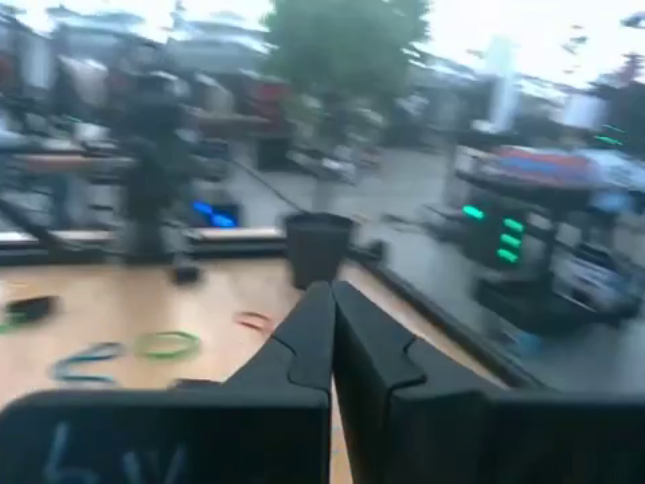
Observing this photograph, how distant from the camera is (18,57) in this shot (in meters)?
2.176

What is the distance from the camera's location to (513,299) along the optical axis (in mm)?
2512

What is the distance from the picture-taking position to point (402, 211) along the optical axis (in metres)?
3.673

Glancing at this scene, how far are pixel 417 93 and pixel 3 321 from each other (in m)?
3.411

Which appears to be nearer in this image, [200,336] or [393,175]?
[200,336]

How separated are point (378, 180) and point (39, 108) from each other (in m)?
2.450

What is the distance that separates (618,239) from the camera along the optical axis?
8.141 ft

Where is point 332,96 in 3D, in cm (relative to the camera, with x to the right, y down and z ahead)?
(7.3, -115.0, 345.4)

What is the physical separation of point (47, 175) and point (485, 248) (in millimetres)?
2614

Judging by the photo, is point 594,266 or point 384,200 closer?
point 594,266

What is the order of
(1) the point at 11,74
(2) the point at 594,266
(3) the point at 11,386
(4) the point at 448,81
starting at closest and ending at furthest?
(3) the point at 11,386 < (1) the point at 11,74 < (2) the point at 594,266 < (4) the point at 448,81

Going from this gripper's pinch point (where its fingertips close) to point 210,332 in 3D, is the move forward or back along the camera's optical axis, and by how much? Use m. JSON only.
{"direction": "forward", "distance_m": 0.409}

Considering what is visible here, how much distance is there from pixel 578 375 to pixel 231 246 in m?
2.069

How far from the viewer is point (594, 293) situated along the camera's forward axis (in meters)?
2.511

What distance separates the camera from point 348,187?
365.2 centimetres

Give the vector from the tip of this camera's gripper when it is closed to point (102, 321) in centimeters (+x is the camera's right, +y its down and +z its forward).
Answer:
(-26.8, 8.0, 40.0)

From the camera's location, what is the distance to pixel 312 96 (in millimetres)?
3447

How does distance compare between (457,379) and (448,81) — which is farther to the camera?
(448,81)

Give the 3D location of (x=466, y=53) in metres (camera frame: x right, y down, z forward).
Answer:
(1.067, -1.407, 3.336)

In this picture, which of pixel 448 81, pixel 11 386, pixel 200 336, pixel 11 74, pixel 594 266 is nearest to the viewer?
pixel 11 386

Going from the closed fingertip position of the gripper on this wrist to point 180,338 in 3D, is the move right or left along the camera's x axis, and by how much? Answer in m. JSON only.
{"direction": "left", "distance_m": 0.166}

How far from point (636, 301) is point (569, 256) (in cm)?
44.9

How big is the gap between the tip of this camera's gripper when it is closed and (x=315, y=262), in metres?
0.535

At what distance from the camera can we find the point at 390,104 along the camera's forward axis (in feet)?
11.453

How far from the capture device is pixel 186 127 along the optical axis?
0.587m

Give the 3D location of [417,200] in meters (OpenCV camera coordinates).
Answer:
(0.763, -0.336, 3.648)

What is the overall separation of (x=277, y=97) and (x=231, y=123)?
0.417m
